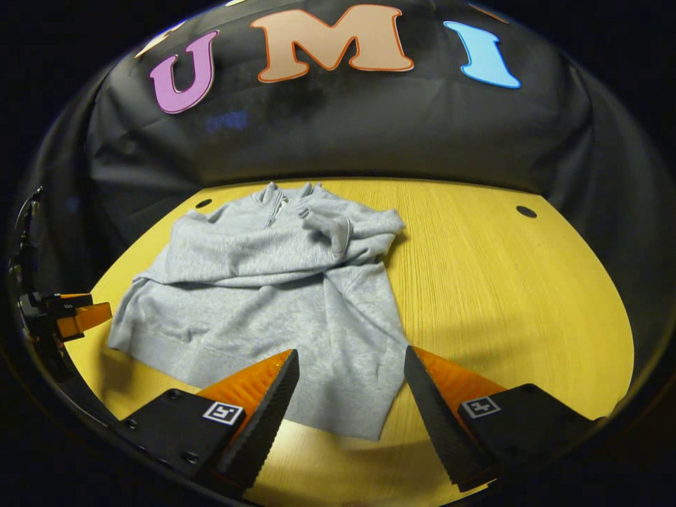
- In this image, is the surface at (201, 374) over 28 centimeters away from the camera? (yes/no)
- no
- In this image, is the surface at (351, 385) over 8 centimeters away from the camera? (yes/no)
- yes
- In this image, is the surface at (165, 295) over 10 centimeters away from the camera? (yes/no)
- yes
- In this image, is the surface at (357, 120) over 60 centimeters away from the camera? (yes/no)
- no
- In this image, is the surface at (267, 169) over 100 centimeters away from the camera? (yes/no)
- no
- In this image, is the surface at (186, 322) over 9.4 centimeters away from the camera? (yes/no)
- yes
